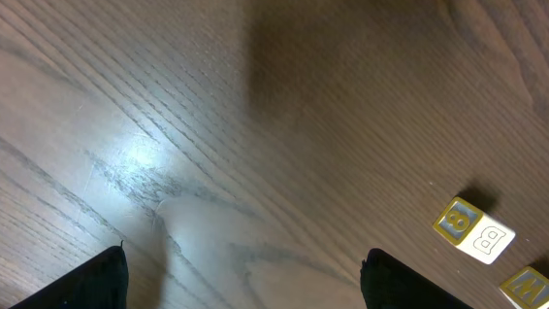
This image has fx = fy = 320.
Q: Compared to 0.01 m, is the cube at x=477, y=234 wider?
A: yes
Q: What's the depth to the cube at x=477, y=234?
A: around 20.9 cm
